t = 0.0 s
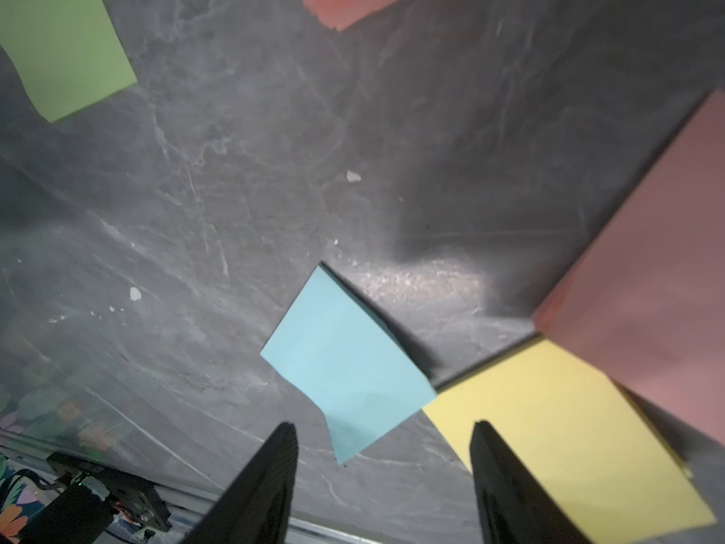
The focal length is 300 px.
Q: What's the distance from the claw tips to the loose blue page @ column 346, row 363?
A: 6.3 cm
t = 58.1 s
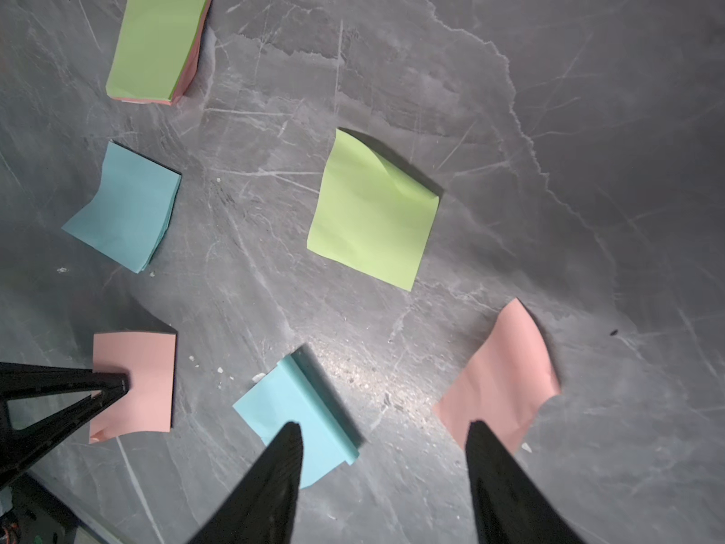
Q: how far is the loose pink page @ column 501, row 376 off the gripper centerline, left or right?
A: 6.6 cm right
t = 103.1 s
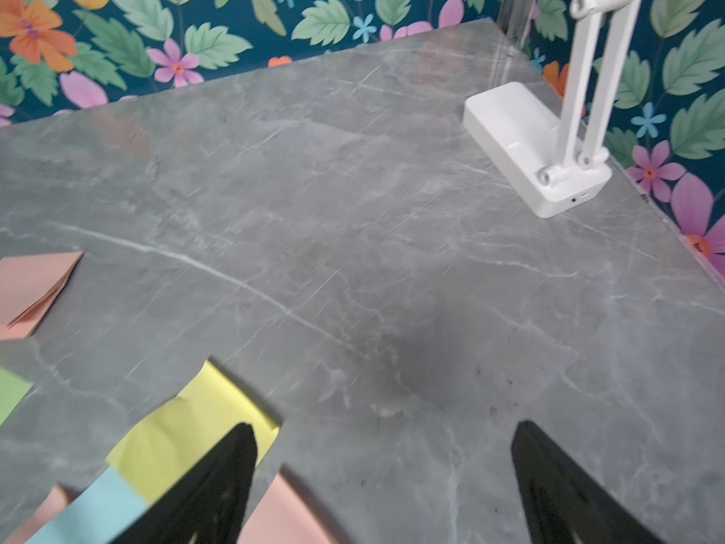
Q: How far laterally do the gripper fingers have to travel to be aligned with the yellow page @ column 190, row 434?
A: 12.2 cm left
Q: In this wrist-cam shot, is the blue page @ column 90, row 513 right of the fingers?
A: nope
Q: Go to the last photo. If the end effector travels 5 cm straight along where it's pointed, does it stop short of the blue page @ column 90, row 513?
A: nope
